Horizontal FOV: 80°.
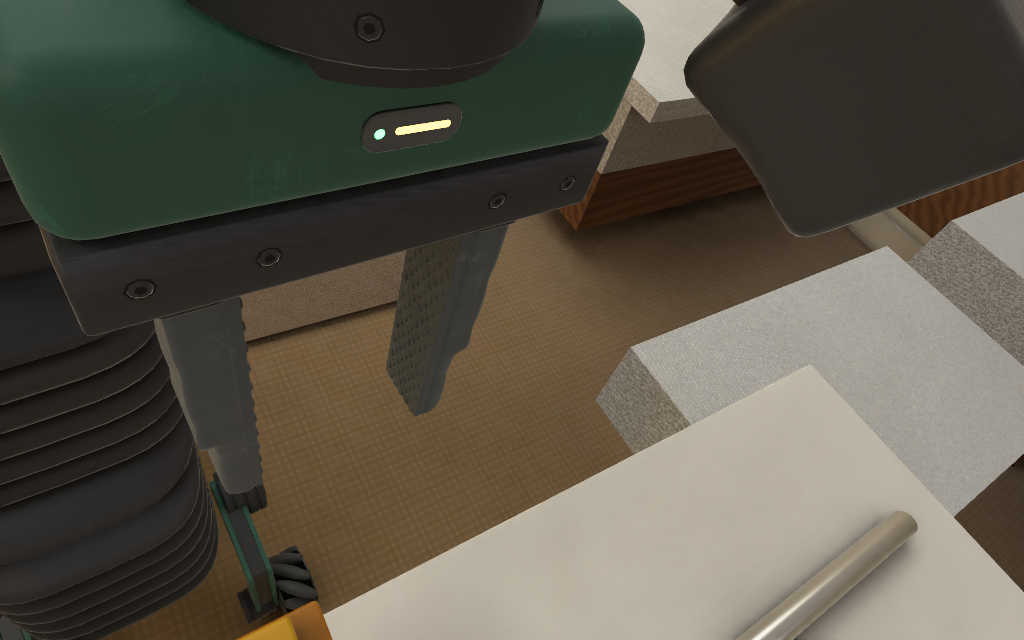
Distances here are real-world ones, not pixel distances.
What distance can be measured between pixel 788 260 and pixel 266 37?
2.45 metres

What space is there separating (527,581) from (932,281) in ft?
3.99

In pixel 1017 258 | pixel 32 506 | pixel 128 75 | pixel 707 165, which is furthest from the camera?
pixel 707 165

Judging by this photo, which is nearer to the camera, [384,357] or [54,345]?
[54,345]

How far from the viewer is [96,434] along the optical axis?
60.4cm

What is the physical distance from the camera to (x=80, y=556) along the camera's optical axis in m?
0.64

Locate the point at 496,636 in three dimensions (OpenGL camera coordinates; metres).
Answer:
(-0.010, -0.209, -0.403)

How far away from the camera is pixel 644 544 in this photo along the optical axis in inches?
18.51

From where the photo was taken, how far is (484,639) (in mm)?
400

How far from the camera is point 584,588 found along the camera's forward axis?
43.8cm

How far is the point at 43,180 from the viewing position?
0.08 metres

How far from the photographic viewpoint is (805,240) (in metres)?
2.39

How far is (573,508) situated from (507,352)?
1.21m

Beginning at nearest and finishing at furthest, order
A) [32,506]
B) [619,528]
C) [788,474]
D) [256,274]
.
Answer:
[256,274], [619,528], [788,474], [32,506]

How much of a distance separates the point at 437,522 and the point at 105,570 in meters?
0.76

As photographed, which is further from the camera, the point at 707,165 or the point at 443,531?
the point at 707,165

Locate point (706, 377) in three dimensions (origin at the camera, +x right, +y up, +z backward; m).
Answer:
(0.246, -0.073, -0.774)

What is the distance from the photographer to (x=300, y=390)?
145.3cm

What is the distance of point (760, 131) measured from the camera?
60 millimetres

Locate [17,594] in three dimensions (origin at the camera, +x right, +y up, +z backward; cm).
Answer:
(-49.4, -27.4, -61.1)

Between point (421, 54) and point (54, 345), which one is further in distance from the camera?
point (54, 345)

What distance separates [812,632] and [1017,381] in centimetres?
73.1

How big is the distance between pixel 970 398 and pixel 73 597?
116.5cm
